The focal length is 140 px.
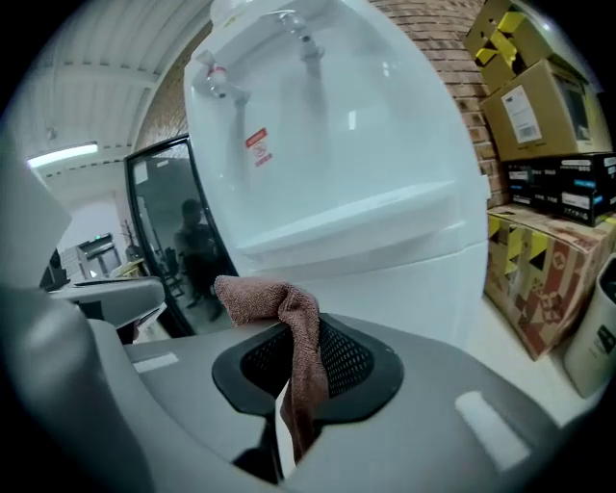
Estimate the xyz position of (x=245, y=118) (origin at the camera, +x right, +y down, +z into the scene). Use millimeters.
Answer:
(-85, -162, 148)

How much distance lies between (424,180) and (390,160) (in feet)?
0.120

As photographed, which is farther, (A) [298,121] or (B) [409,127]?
(A) [298,121]

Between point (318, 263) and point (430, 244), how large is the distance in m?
0.102

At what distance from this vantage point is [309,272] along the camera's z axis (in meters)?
0.147

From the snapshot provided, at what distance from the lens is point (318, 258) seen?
0.132m

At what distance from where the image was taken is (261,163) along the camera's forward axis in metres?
0.160

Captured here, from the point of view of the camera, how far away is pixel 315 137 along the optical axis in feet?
0.433

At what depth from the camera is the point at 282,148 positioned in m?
0.147

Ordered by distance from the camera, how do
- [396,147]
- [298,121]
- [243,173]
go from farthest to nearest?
[243,173]
[298,121]
[396,147]

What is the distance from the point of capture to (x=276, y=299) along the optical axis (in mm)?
91

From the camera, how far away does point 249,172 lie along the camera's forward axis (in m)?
0.170

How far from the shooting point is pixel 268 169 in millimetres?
160

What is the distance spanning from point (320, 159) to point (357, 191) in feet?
0.166

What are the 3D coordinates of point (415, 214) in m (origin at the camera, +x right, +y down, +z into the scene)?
(0.079, -0.021, 0.095)

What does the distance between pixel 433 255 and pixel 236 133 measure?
0.266m

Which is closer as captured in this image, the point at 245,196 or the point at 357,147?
the point at 357,147
